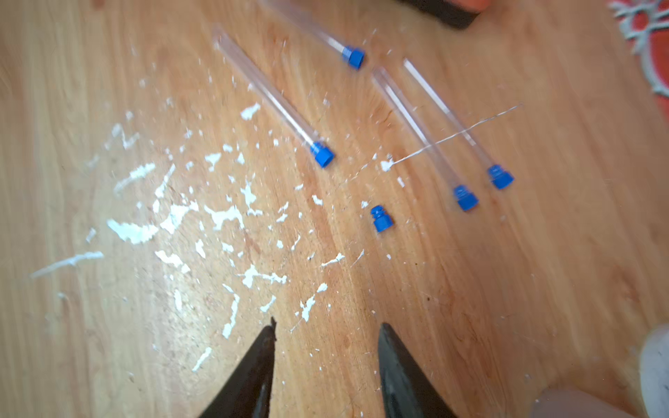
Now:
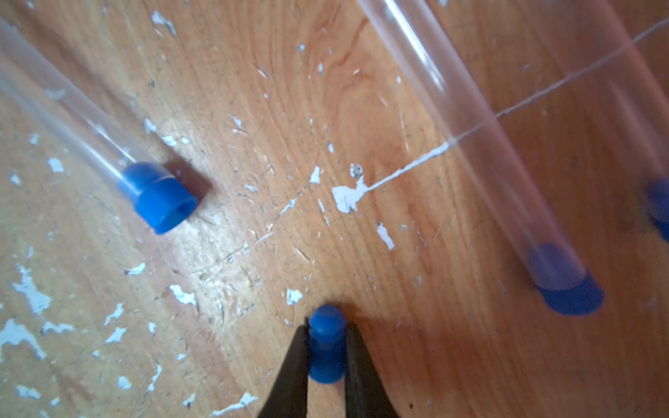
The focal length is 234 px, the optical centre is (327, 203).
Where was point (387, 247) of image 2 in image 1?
[401, 186]
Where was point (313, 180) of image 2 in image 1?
[373, 158]
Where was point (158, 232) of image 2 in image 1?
[322, 164]
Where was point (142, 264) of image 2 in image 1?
[301, 185]
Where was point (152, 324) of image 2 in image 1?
[300, 213]
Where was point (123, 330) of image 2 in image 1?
[286, 215]
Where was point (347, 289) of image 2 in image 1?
[386, 202]
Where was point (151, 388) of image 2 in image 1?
[292, 248]
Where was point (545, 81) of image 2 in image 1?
[449, 134]
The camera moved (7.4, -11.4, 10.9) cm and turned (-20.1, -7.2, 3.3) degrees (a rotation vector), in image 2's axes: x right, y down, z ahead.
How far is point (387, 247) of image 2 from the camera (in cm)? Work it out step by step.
In image 1: (401, 186)
Lens distortion: small
Without the rotation = (401, 186) rotated by (20.1, 7.2, -3.3) degrees = (441, 88)
Disparity in y = 88 - 247 = -159 px
Pixels from centre = 88 - 203 = -115 px
Depth = (focal length * move down - pixels from centre * move ahead) / disparity = (234 * (-11.4) - (-115) * 10.9) / (-159) = (-2667.6 - (-1253.5)) / (-159) = -1414.1 / (-159) = 8.9 cm
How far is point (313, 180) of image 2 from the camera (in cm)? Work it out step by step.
In image 1: (373, 158)
Lens distortion: small
Without the rotation = (373, 158) rotated by (20.1, 7.2, -3.3) degrees = (408, 54)
Disparity in y = 54 - 180 = -126 px
Pixels from centre = 54 - 203 = -149 px
Depth = (focal length * move down - pixels from centre * move ahead) / disparity = (234 * (-11.4) - (-149) * 10.9) / (-126) = (-2667.6 - (-1624.1)) / (-126) = -1043.5 / (-126) = 8.3 cm
